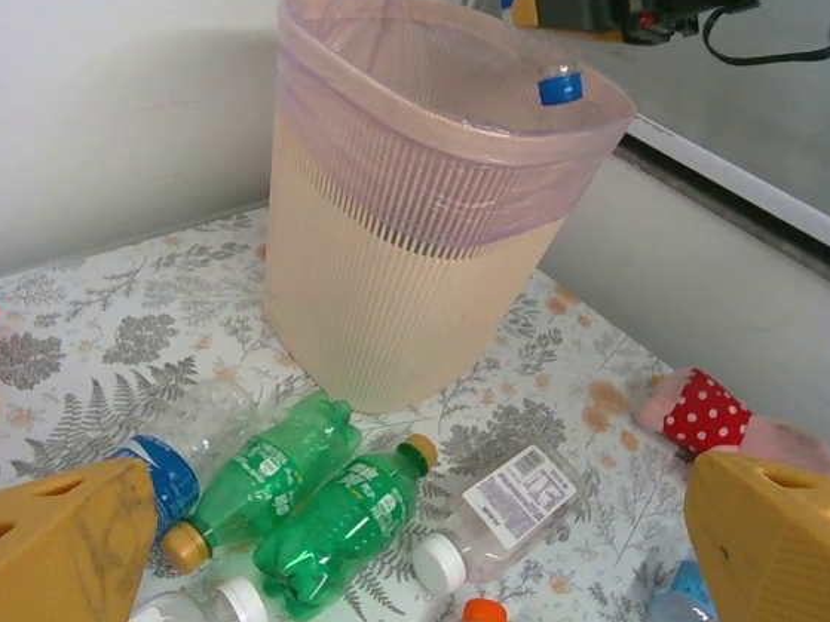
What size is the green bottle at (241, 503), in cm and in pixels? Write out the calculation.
Physical size: about 16.1 cm
Edge pixels: (174, 567), (346, 406)
Size in pixels = sqrt((346 - 174)^2 + (567 - 406)^2) = 236 px
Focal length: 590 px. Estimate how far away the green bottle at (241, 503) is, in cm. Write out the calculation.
Depth = focal length * physical size / size in pixels = 590 * 16.1 / 236 = 40.2 cm
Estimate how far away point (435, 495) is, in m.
0.490
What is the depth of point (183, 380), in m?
0.510
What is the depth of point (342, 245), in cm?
43.6
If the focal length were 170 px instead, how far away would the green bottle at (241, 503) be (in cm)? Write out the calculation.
Depth = focal length * physical size / size in pixels = 170 * 16.1 / 236 = 11.6 cm
